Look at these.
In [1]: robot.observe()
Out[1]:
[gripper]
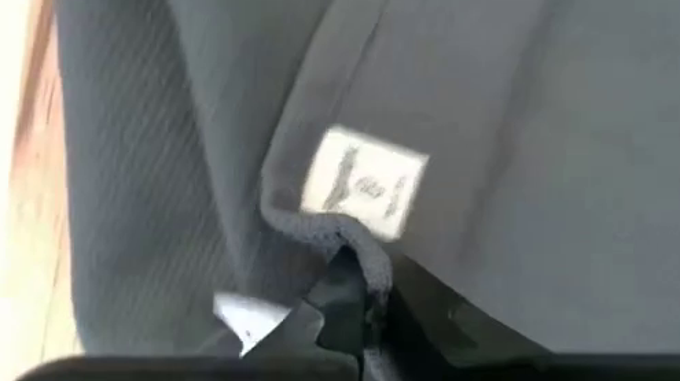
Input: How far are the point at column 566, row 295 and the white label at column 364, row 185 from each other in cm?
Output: 7.6
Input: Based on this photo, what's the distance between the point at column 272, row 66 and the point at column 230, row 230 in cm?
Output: 4.7
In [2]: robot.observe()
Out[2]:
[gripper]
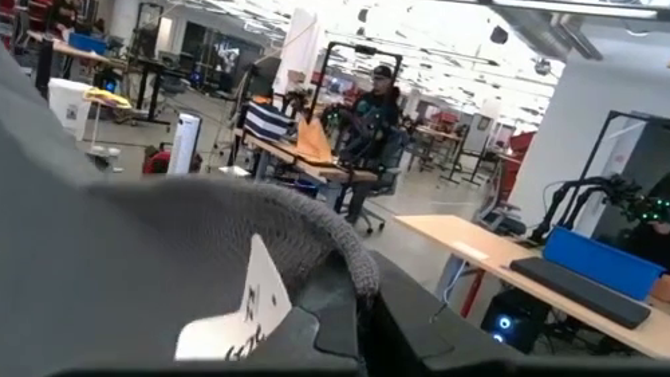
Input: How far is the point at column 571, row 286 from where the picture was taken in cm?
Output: 222.0
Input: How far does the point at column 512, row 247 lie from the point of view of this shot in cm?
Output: 277.9
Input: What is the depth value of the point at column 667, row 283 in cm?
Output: 268.4
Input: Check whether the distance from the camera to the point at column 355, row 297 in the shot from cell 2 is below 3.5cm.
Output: No.
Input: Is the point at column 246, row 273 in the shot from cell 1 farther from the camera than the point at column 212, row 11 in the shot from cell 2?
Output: No.
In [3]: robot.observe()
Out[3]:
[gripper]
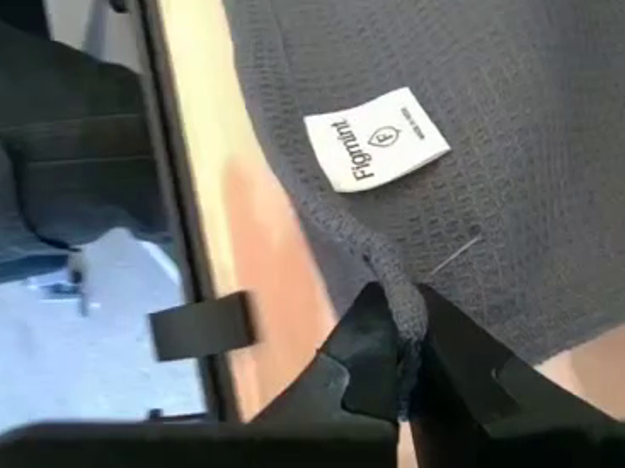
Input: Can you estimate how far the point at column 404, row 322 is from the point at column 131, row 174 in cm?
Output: 47.2
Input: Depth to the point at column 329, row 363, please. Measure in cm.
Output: 6.9
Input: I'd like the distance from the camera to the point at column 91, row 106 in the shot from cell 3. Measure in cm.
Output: 51.2
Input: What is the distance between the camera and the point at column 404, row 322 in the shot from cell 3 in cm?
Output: 8.2
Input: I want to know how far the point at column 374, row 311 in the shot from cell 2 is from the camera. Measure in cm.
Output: 8.0
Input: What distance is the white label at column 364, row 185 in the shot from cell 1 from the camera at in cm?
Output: 12.1
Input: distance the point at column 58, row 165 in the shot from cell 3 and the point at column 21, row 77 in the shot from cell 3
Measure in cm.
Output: 8.6
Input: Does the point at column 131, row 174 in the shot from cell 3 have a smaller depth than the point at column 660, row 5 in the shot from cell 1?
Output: No.
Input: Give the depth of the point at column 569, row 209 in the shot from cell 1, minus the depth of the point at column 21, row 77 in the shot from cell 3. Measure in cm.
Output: -36.6
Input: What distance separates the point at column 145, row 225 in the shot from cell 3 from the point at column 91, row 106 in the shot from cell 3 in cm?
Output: 12.0
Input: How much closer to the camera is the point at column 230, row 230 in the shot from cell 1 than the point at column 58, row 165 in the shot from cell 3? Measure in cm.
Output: 38.0
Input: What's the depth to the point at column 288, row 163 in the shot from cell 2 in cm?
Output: 359.1
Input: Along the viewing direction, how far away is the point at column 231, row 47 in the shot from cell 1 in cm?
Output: 11.3
